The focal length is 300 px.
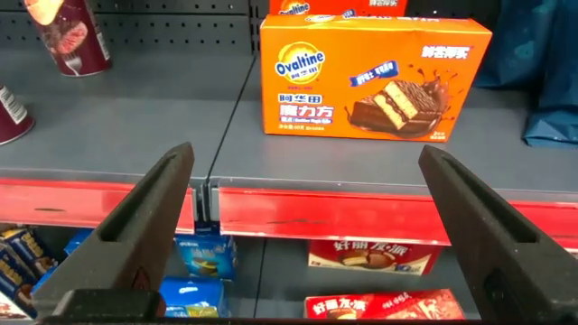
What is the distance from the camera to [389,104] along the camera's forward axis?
26.0 centimetres

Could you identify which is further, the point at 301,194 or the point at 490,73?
the point at 490,73

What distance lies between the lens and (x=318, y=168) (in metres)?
0.251

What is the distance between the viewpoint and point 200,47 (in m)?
0.464

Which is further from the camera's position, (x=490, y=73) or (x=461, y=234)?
(x=490, y=73)

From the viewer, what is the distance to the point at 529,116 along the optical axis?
315 mm

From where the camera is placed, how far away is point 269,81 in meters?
0.258

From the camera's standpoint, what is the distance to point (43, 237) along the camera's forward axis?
1.903 ft

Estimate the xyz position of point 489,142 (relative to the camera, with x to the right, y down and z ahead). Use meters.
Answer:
(0.191, -0.019, 0.279)

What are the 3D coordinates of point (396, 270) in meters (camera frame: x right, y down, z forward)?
(0.229, 0.230, 0.626)

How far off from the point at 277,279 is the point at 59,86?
0.501 m

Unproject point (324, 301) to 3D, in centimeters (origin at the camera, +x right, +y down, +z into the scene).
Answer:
(6.2, 23.5, 49.7)

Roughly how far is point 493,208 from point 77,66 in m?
0.481

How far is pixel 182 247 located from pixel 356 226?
42.2 cm

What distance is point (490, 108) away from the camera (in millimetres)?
328

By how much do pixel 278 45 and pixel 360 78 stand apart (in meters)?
0.074

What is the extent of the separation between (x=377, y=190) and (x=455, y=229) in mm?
139

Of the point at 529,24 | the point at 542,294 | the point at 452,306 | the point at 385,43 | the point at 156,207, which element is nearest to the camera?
the point at 542,294

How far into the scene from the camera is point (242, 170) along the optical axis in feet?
0.819

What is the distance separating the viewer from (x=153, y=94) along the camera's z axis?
1.178ft

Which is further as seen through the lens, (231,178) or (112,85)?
(112,85)

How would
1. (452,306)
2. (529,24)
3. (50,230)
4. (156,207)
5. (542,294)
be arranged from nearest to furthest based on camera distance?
(542,294)
(156,207)
(529,24)
(452,306)
(50,230)

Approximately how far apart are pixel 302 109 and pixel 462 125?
0.170 meters
